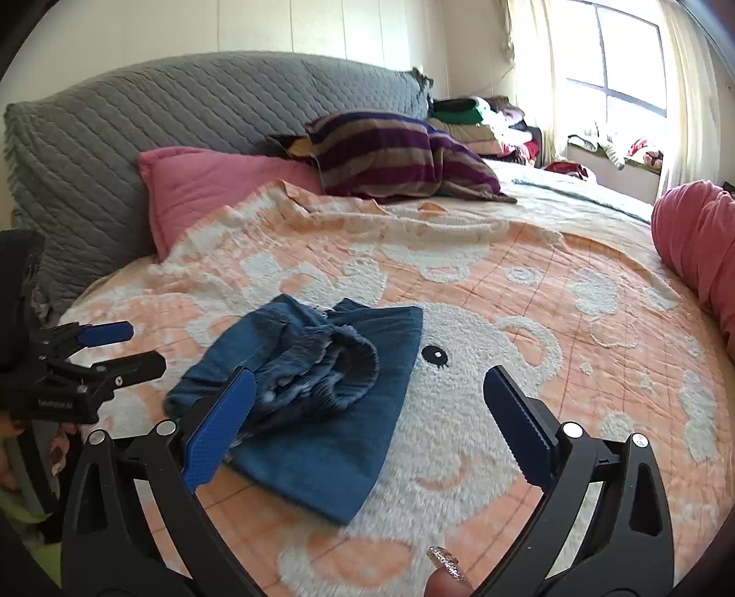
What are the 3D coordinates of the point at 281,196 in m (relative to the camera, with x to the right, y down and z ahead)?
(-0.194, -0.222, 0.604)

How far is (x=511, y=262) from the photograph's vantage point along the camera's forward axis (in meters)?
0.440

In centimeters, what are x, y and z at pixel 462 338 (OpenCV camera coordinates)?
(10.9, 5.2, 30.7)

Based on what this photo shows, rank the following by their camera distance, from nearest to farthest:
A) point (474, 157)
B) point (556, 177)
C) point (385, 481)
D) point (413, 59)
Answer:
point (385, 481) < point (474, 157) < point (556, 177) < point (413, 59)

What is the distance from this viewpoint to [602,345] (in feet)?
0.864

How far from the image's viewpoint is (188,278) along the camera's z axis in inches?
17.91

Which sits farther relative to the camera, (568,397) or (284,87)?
(284,87)

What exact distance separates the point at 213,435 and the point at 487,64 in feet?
9.776

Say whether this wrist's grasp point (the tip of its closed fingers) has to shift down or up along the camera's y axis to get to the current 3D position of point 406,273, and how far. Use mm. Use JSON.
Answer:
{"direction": "up", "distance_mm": 67}

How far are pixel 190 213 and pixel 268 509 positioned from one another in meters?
0.590

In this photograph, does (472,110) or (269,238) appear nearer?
(269,238)

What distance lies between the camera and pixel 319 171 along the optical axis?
2.429ft

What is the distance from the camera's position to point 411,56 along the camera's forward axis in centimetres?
161.1

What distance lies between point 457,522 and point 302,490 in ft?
0.360

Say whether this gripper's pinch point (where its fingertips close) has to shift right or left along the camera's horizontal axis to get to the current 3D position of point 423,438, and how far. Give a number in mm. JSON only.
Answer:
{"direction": "right", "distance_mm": 45}

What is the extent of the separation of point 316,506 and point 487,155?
6.256 ft

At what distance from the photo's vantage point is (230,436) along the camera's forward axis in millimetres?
82

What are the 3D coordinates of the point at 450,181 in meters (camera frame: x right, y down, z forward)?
(0.238, -0.318, 0.735)

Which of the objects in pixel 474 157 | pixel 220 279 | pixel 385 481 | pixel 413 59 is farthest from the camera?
pixel 413 59

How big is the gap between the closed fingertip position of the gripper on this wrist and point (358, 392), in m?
0.105

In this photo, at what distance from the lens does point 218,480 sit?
0.552ft

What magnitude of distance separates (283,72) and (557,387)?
115.6 centimetres

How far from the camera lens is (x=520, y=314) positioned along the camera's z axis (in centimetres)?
33.3

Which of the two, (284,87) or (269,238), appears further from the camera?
(284,87)

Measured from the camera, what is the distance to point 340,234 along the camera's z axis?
22.14 inches

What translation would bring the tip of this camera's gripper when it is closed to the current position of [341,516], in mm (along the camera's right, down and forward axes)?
(-17, 105, 9)

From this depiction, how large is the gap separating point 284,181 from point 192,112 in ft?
1.315
